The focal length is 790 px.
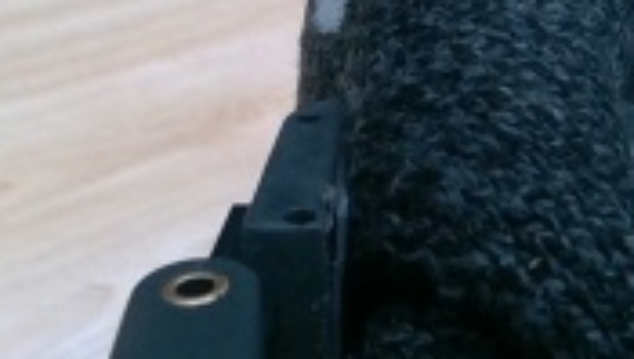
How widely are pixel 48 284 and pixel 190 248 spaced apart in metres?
0.080

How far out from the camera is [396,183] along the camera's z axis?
0.269 feet

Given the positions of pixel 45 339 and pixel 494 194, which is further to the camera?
pixel 45 339

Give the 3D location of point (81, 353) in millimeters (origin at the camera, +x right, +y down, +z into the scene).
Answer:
(-99, 74, 354)

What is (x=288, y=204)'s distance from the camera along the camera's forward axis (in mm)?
82

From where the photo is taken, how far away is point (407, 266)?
7.8cm

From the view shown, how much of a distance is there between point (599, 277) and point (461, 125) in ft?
0.068

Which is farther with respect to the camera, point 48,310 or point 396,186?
point 48,310

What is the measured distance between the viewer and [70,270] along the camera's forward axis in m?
0.384

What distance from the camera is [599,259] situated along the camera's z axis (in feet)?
0.247

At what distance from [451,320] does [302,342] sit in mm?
15

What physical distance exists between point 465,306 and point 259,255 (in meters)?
0.021

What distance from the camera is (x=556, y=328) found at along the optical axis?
0.241 feet

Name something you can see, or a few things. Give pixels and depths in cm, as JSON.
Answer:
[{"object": "knit", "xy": [552, 85], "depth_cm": 8.3}]

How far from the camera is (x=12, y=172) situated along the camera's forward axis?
0.408 meters

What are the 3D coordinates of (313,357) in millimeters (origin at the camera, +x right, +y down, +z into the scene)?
(0, 18, 80)

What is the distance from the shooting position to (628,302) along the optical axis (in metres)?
0.075
